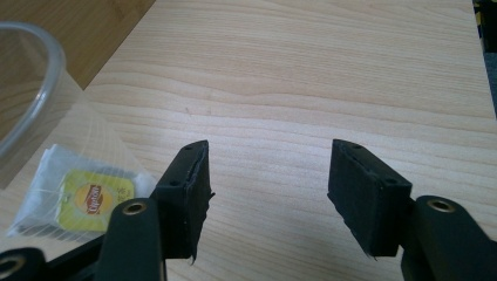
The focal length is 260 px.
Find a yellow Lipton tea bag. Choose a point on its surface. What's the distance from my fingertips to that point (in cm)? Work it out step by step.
Where the fingertips would meet: at (268, 155), depth ≈ 11.2 cm
Yellow Lipton tea bag: at (95, 191), depth ≈ 11.7 cm
Forward = object depth - fingertip depth = 11.7 - 11.2 = 0.5 cm
Right of the fingertips ≈ -7.9 cm
Down from the fingertips ≈ 1.7 cm
Total distance = √(forward² + right² + down²) = √(0.5² + (-7.9)² + 1.7²) = 8.1 cm
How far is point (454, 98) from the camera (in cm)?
15.4
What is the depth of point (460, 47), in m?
0.175
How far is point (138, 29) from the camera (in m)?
0.235
